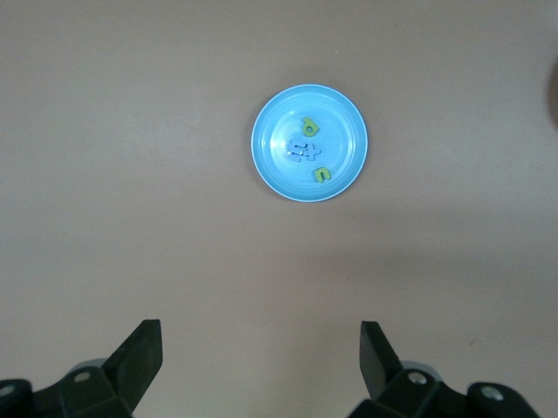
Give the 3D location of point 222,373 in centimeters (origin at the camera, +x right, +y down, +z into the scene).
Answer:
(-11.6, 31.7, 66.3)

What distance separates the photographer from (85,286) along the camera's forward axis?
644 mm

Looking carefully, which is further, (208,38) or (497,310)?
(497,310)

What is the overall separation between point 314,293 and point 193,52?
0.487 metres

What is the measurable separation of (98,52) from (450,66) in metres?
0.616

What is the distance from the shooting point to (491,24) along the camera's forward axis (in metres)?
0.575

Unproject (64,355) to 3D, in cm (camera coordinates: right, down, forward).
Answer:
(-42.9, 28.3, 66.3)

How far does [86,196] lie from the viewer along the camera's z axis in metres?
0.622

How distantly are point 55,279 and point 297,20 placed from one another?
0.656 m

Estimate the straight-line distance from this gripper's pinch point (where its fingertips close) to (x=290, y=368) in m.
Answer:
0.553

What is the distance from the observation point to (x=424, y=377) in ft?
0.339

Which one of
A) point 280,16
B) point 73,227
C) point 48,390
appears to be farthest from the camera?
point 73,227

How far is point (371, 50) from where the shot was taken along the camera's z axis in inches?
22.95

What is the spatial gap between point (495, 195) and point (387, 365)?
616 millimetres

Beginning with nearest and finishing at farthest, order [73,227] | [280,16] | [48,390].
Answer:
1. [48,390]
2. [280,16]
3. [73,227]

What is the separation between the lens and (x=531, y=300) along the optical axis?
63.6cm

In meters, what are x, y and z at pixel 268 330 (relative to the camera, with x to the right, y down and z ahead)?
(-0.025, 0.227, 0.650)

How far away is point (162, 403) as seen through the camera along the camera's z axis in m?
0.674

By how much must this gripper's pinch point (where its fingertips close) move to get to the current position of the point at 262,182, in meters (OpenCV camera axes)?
(-0.024, -0.117, 0.450)

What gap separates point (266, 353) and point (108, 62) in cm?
61.1

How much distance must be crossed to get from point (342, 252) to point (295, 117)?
25.9 cm

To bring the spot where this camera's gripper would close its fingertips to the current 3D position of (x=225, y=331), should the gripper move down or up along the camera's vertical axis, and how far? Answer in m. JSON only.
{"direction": "down", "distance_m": 0.167}

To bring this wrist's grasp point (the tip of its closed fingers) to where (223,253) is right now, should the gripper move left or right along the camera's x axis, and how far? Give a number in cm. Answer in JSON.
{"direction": "left", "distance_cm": 9.8}

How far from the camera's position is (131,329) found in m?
0.654

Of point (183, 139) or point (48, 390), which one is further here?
point (183, 139)

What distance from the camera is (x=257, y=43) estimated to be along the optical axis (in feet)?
1.915

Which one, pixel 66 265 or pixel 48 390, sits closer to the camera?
pixel 48 390
